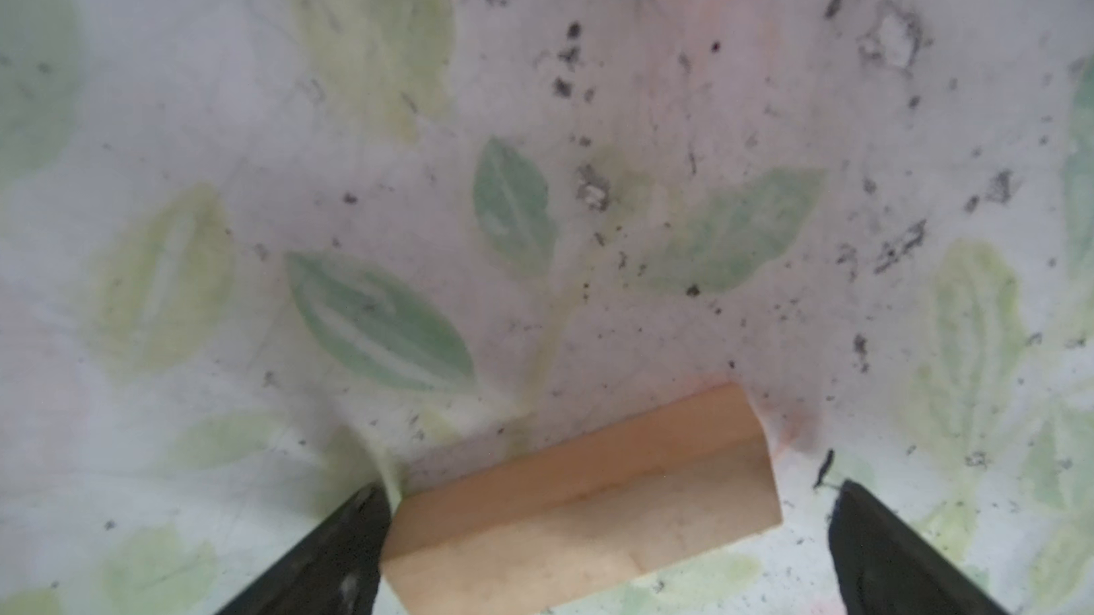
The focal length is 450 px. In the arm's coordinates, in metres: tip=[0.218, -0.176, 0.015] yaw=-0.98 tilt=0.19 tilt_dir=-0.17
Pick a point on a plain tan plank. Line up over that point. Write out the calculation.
Plain tan plank: pixel (583, 517)
Spot straight below the gripper: (608, 517)
Error right in the image ≈ -0.006 m
Error up in the image ≈ 0.008 m
Image right, in the arm's axes = (cos(yaw), sin(yaw)) = (cos(-0.98), sin(-0.98)) = (0.557, -0.830)
Image up, in the arm's axes = (-sin(yaw), cos(yaw)) = (0.830, 0.557)
Move = error right × image right + error up × image up = -0.006 × (0.557, -0.830) + 0.008 × (0.830, 0.557) = (0.003, 0.009) m
New position = tip + move = (0.218, -0.176) + (0.003, 0.009) = (0.221, -0.167) m
Length of the move = √(0.003² + 0.009²) = 0.009 m
Already lined up (within 0.02 m)? 0.009 < 0.02, so yes
